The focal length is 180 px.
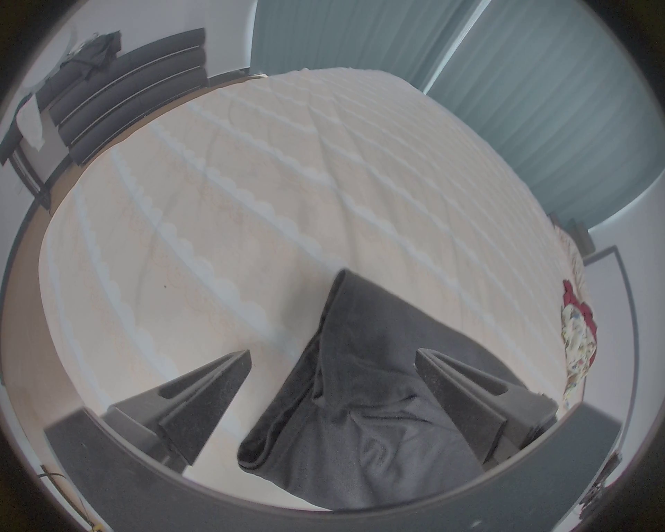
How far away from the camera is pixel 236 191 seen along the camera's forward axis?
0.532 ft

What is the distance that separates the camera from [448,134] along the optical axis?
16.97 inches

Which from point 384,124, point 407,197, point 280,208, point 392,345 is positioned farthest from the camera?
point 384,124

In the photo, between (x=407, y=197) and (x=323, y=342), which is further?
(x=407, y=197)

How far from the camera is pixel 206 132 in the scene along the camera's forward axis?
183 millimetres

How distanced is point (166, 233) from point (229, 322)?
104 mm

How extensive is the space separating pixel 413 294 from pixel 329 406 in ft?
0.416

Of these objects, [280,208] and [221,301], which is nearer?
[221,301]

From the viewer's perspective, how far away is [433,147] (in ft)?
1.095

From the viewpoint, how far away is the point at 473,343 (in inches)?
6.55

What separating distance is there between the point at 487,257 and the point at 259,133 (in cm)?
39.7

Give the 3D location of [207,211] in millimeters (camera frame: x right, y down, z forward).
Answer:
(-118, -51, 146)

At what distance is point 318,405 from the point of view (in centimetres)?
11.0

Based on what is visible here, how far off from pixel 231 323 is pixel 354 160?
0.237 meters

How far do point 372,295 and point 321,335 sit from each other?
0.053 meters

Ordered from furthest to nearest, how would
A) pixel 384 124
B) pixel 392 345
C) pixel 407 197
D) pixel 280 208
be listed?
pixel 384 124, pixel 407 197, pixel 280 208, pixel 392 345

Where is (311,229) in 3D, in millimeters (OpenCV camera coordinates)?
(-19, -35, 167)

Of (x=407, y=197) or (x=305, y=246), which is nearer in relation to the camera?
(x=305, y=246)

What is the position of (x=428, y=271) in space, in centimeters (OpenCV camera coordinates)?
(10.9, 0.6, 18.9)

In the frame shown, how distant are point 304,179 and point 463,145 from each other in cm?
61.1

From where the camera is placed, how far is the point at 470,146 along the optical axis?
46.7 cm

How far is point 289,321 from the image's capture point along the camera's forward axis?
0.436ft

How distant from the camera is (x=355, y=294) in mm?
147
